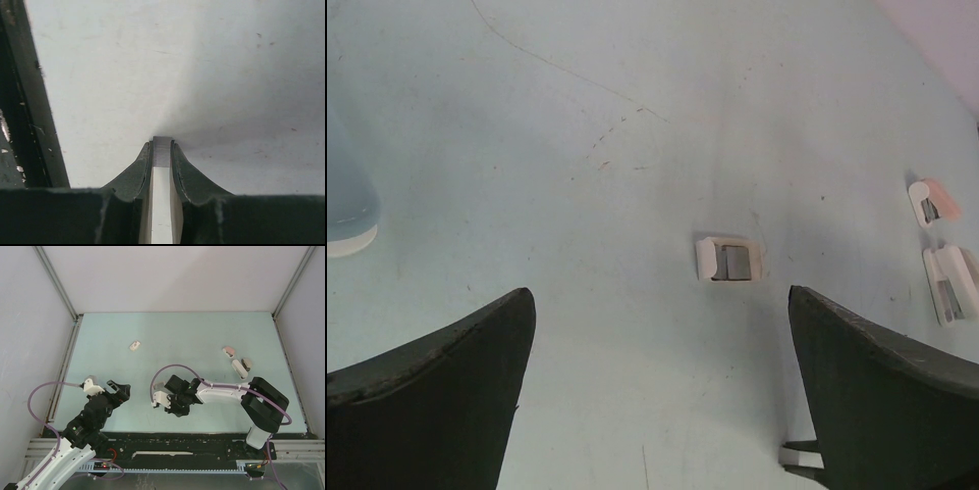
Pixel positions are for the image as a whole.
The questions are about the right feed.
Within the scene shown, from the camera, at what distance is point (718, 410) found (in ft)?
1.051

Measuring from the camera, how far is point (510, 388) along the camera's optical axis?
127 millimetres

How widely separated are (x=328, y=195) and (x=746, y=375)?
0.291m

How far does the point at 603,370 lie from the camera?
27.3cm

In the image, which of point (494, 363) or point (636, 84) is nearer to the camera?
point (494, 363)

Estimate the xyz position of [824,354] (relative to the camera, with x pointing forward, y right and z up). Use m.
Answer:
(0.115, 0.046, -0.029)

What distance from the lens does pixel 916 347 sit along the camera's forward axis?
0.301ft

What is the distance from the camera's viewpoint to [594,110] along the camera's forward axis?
308mm

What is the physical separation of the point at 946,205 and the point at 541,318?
55.2 centimetres

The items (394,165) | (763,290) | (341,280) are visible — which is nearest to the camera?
(341,280)

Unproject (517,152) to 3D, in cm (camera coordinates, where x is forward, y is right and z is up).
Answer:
(26.9, -8.2, 5.7)

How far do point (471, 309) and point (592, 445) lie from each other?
0.350 ft

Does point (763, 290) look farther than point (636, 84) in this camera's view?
Yes

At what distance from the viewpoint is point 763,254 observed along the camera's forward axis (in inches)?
15.09

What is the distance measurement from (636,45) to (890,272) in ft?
1.267

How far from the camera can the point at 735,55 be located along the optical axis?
0.415m

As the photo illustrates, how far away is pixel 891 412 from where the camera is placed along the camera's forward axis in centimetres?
8.2
